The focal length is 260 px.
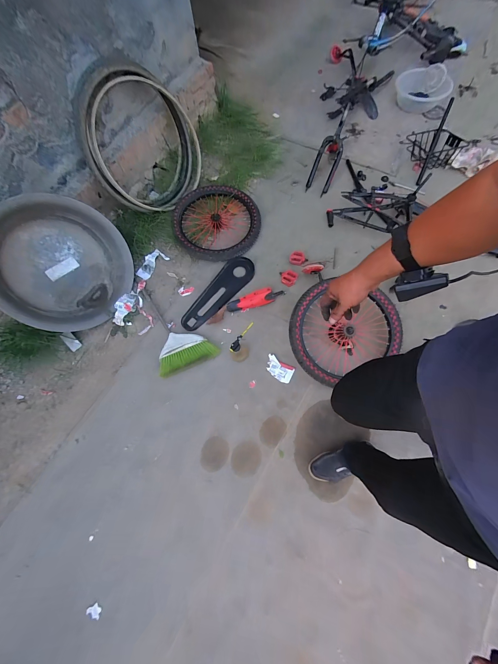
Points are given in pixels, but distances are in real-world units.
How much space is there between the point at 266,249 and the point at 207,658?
1.63 meters

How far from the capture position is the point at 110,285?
1381 millimetres

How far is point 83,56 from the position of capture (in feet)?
3.59

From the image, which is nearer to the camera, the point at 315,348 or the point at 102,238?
the point at 315,348

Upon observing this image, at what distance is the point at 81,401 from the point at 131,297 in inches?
21.70

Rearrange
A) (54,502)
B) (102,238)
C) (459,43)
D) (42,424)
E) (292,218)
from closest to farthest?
(54,502), (42,424), (102,238), (292,218), (459,43)

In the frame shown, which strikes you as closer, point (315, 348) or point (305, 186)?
point (315, 348)

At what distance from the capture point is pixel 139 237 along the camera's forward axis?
1434 millimetres

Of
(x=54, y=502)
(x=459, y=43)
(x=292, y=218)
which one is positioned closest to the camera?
(x=54, y=502)

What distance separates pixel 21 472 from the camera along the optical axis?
3.522ft

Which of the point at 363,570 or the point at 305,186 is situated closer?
the point at 363,570

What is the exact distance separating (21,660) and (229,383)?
111.3 cm

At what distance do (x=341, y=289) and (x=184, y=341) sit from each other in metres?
0.86

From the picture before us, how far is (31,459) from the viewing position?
109.2 cm

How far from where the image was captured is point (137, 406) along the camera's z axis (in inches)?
45.20

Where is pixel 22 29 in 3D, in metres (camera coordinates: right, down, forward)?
(-0.806, -1.078, 0.918)

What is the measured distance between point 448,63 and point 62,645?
11.064 feet

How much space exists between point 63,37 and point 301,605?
228.8 cm

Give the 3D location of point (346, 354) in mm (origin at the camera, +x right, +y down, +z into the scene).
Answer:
(432, 100, 1138)

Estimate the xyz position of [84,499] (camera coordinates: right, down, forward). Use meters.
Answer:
(-0.645, 0.655, 1.011)

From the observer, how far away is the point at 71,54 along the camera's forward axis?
1.06 metres

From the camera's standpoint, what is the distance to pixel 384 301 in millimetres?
1130

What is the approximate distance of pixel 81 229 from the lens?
1272 mm
